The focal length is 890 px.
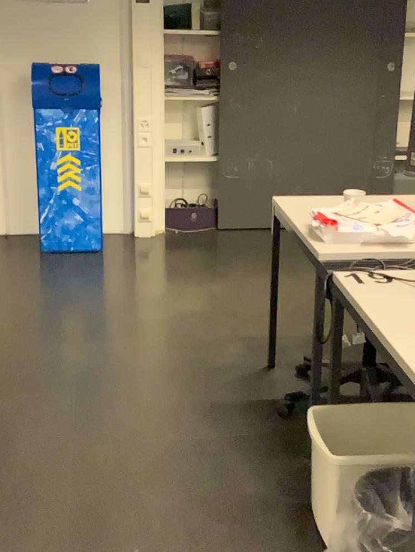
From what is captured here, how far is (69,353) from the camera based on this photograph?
154 inches

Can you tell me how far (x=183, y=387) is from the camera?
360 cm

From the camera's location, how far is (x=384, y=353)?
83.3 inches

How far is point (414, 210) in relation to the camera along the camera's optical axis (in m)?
3.14

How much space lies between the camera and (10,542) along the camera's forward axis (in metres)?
2.59

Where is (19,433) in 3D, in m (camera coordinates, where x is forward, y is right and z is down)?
(3.21, -0.66, 0.55)

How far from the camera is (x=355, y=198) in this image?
333 centimetres

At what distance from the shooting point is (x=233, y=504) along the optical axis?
279 centimetres

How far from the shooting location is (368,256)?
2.76m

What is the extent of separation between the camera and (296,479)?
2.95m

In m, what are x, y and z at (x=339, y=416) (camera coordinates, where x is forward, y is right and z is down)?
(2.73, 0.40, 0.43)
